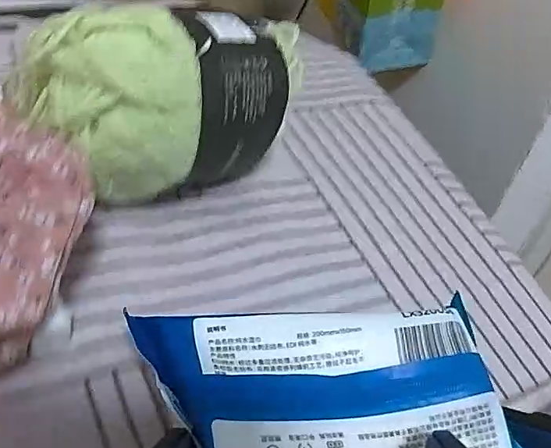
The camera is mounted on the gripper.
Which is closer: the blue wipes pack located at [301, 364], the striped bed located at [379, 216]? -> Should be the blue wipes pack.
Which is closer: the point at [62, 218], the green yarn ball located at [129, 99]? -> Should be the point at [62, 218].
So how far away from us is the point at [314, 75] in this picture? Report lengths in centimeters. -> I'd say 37.1 cm.
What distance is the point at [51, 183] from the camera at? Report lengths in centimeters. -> The point at [51, 183] sits about 17.5 cm away.
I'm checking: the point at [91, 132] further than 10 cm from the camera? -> Yes.
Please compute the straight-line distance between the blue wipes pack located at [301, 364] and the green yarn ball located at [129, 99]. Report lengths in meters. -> It comes to 0.108 m.
